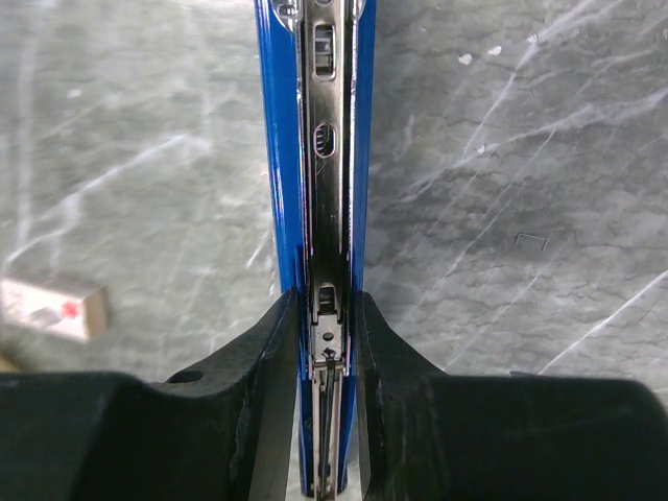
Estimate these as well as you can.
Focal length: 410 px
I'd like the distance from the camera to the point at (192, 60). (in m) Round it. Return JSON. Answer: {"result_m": 0.17}
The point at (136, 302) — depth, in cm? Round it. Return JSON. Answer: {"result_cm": 24}
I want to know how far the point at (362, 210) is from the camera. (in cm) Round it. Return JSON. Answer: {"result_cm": 14}
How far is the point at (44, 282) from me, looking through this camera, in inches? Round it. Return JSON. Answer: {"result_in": 9}
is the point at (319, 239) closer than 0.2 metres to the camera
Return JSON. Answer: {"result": true}
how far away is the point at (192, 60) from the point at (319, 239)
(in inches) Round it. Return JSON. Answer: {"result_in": 4}
